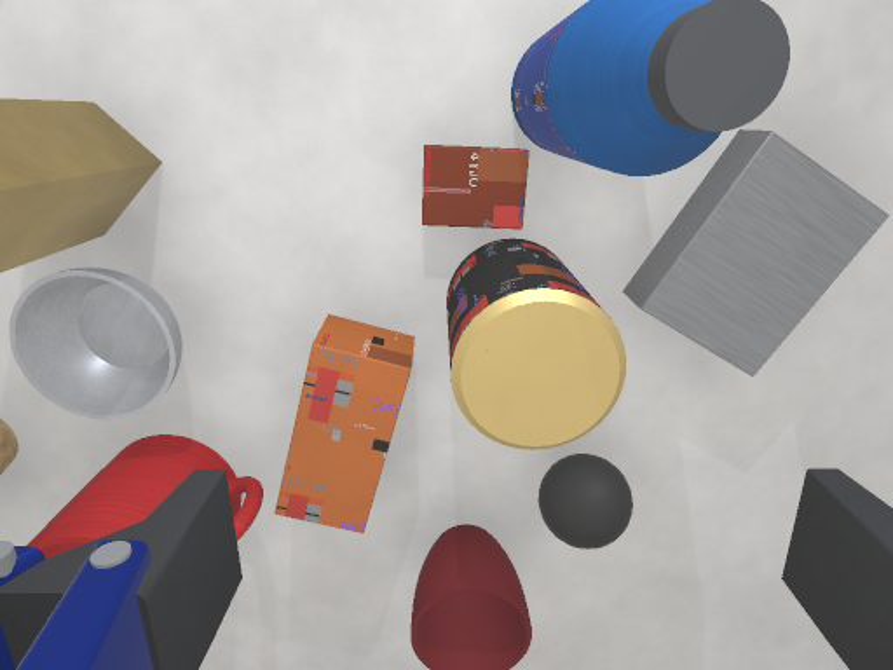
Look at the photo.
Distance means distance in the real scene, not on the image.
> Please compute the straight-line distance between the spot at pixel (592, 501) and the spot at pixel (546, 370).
130mm
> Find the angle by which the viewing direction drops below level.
69°
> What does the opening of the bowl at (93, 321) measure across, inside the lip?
79mm
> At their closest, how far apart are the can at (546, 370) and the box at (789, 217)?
29mm
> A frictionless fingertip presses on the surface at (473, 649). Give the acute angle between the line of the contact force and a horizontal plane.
3°
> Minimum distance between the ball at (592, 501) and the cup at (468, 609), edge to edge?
33mm
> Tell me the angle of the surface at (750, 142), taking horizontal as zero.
90°
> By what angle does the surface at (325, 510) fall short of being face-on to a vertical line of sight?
0°
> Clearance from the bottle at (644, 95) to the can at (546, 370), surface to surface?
48mm
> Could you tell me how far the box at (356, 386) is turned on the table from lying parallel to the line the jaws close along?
74°
